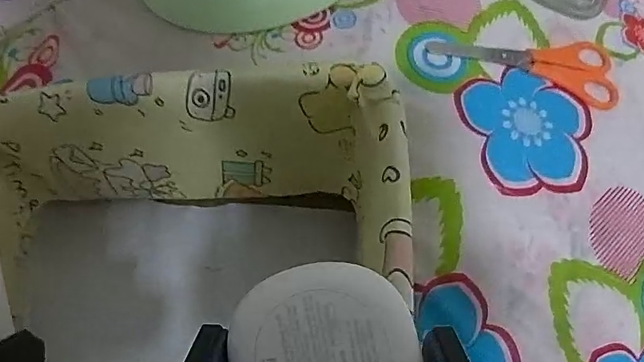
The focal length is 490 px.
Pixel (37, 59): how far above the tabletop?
0mm

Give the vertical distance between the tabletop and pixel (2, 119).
90mm

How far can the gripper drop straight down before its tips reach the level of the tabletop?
97mm

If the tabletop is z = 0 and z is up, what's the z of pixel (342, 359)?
122mm

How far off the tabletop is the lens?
230mm

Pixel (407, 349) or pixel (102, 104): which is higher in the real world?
pixel (407, 349)

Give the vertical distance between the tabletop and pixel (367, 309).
123mm

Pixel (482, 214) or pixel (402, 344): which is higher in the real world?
pixel (402, 344)

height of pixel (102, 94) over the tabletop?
96mm

